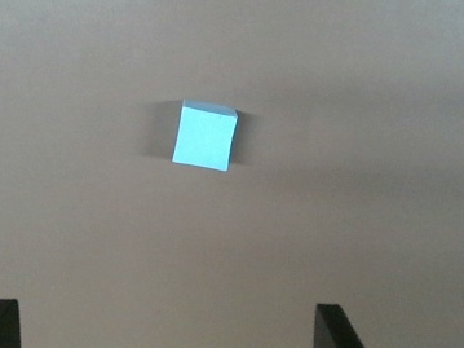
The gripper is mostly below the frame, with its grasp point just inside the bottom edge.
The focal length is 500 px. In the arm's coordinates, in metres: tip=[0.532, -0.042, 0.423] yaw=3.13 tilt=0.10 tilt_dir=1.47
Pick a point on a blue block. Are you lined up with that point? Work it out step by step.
Blue block: at (208, 124)
Where the gripper would land: (192, 136)
Offset right in the picture: about 0.017 m
Offset up in the picture: about 0.012 m
Picture right, in the arm's axes = (cos(yaw), sin(yaw)) = (cos(3.13), sin(3.13)) = (-1.000, 0.012)
Picture up, in the arm's axes = (-sin(yaw), cos(yaw)) = (-0.012, -1.000)
Move = offset right * picture right + offset up * picture up = 0.017 * (-1.000, 0.012) + 0.012 * (-0.012, -1.000) = (-0.017, -0.012) m
Goal = tip + move = (0.532, -0.042) + (-0.017, -0.012) = (0.515, -0.054) m
Distance to move = sqrt((-0.017)^2 + (-0.012)^2) = 0.021 m
Lined up (within 0.02 m)? 0.021 >= 0.02, so no
